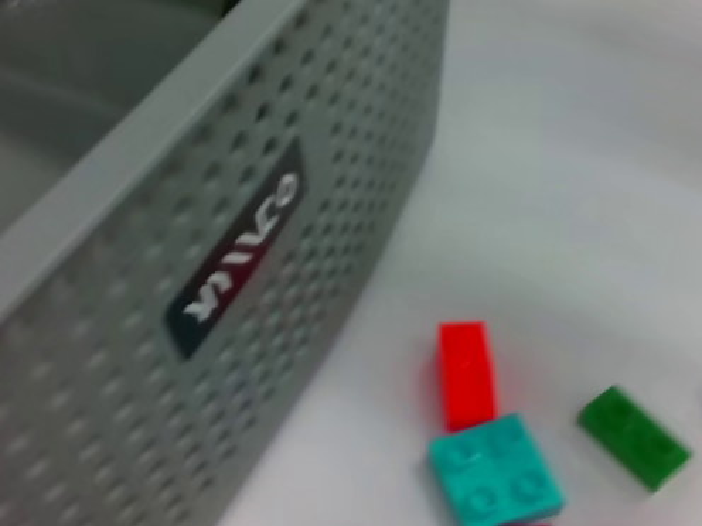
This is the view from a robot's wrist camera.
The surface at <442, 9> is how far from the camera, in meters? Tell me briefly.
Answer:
From the viewpoint of this photo, the surface at <442, 9> is 0.29 m away.
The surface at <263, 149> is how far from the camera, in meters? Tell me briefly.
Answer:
From the viewpoint of this photo, the surface at <263, 149> is 0.19 m away.
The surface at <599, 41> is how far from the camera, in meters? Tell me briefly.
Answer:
From the viewpoint of this photo, the surface at <599, 41> is 0.39 m away.
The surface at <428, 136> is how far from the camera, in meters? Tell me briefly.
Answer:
From the viewpoint of this photo, the surface at <428, 136> is 0.33 m away.
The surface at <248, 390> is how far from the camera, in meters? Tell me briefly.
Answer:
From the viewpoint of this photo, the surface at <248, 390> is 0.23 m away.
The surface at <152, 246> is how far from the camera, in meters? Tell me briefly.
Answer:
From the viewpoint of this photo, the surface at <152, 246> is 0.16 m away.
